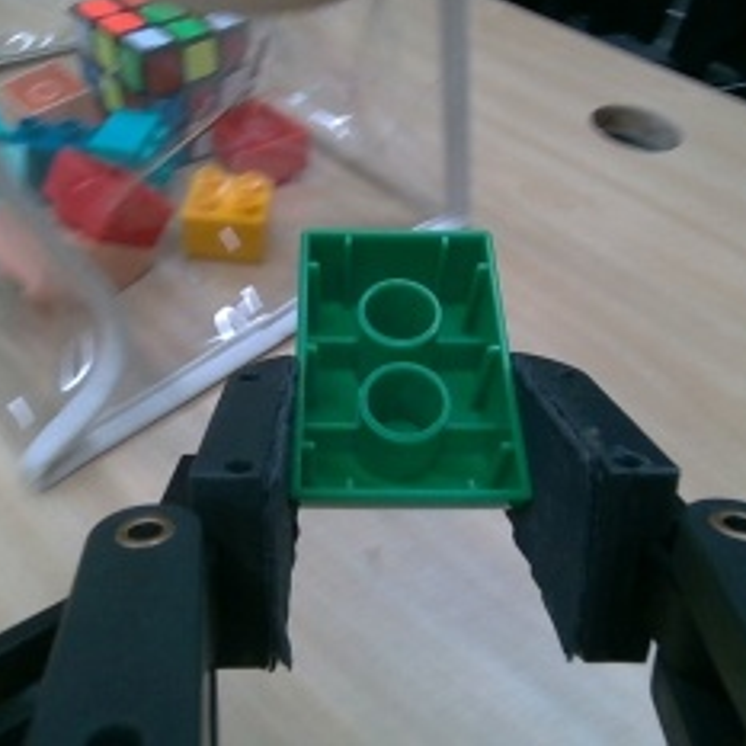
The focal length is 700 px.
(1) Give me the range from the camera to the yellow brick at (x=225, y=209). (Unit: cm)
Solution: Around 26.5cm.
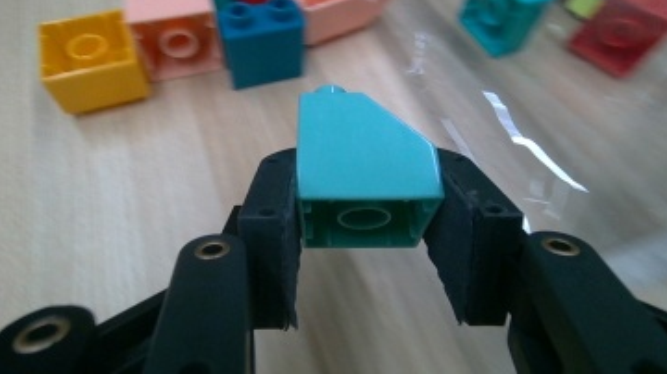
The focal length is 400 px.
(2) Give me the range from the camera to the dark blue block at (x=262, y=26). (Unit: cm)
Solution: Around 15.1cm.
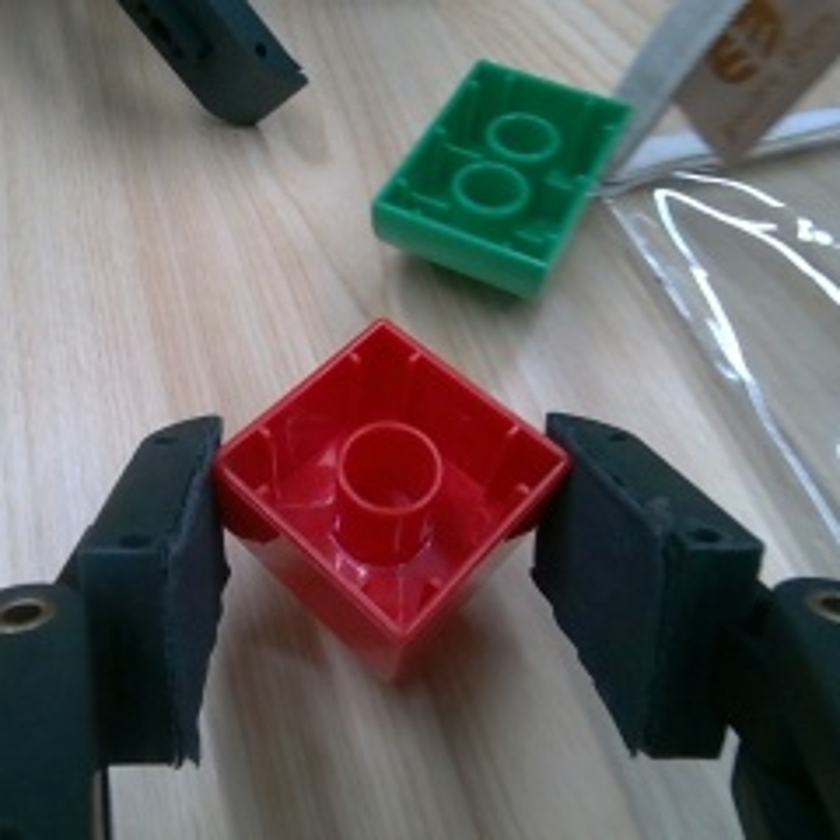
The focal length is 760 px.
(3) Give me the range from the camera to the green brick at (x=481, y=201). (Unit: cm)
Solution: Around 13.8cm.
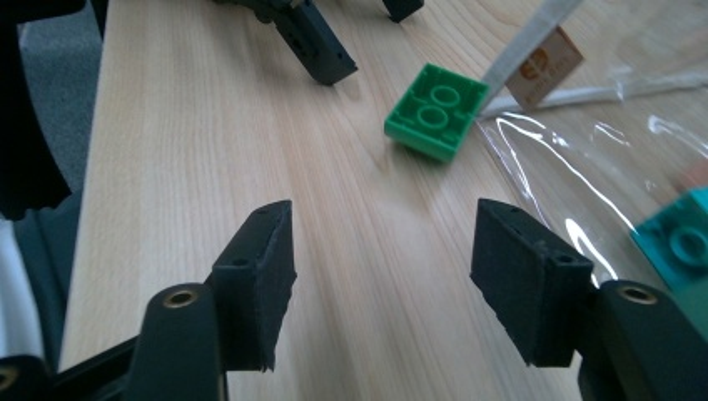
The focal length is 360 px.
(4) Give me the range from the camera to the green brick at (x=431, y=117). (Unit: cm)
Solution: Around 15.9cm.
